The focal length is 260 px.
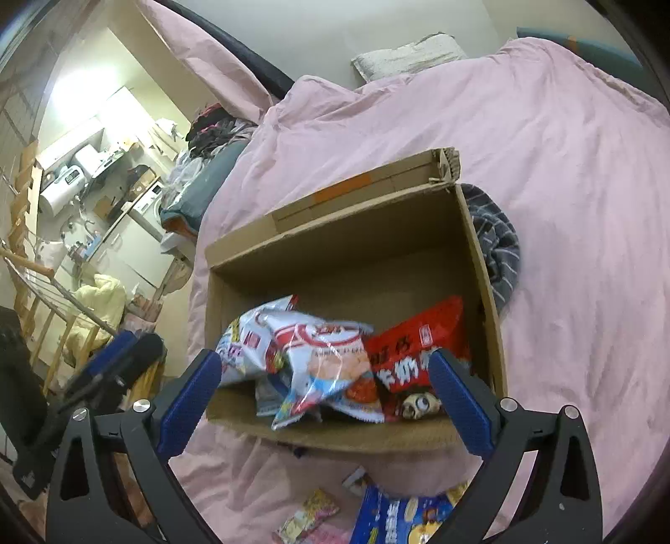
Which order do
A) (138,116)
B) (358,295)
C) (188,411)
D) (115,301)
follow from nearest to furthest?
(188,411), (358,295), (115,301), (138,116)

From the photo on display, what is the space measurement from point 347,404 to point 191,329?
368 millimetres

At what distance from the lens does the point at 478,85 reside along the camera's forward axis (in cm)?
50.5

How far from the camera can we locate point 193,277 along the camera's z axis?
482 millimetres

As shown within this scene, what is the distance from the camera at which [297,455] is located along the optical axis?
0.763 ft

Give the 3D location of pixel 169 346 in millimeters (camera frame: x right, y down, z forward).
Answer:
(-1077, 474, 1521)

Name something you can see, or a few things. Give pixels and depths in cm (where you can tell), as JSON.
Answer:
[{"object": "red bag", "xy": [418, 339], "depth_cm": 19.5}, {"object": "striped grey cloth", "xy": [494, 242], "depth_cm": 23.1}, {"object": "blue snack bag", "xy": [401, 519]}]

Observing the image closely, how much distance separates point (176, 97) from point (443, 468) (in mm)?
2006

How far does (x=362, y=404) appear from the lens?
210 mm

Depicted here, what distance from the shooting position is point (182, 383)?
0.259 feet

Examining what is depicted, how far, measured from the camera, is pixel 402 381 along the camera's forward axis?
190 millimetres

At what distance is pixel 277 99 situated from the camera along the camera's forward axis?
3.088 ft

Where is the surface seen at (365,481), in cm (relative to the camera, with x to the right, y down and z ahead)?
(3.8, 19.2, 18.6)

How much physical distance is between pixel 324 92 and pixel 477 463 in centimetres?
107.0

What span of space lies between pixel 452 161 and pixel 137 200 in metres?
2.947

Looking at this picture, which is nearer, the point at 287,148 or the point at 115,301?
the point at 287,148

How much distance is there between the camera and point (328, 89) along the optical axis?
0.780m
